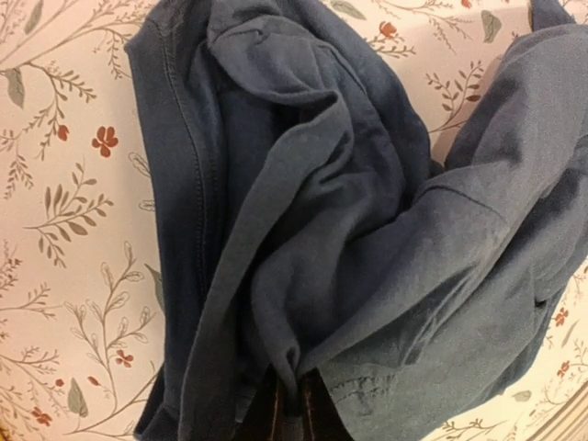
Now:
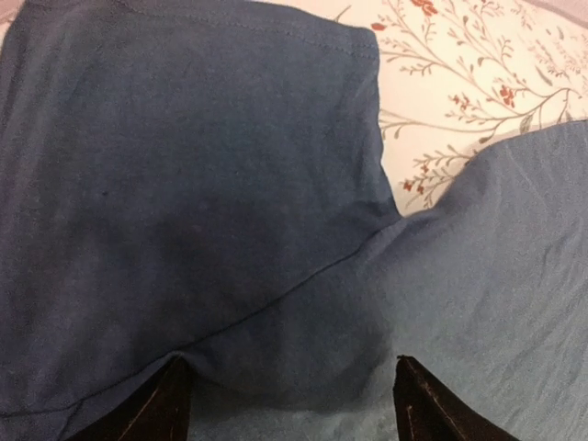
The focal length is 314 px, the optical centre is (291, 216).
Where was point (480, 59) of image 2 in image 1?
out of view
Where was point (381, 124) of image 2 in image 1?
out of view
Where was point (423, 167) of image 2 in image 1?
out of view
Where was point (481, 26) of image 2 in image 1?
out of view
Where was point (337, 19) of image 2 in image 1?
out of view
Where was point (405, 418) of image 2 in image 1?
on the gripper
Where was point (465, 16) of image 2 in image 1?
out of view
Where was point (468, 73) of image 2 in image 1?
out of view
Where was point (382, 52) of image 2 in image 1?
out of view
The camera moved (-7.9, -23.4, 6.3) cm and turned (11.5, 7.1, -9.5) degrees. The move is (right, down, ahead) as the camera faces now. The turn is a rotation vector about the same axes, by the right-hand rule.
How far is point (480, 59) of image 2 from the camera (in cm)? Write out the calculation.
Match in image 1: out of view, so can't triangulate
Estimated depth ~ 15.2 cm
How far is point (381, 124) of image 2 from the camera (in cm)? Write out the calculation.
Match in image 1: out of view, so can't triangulate
Estimated depth ~ 12.7 cm
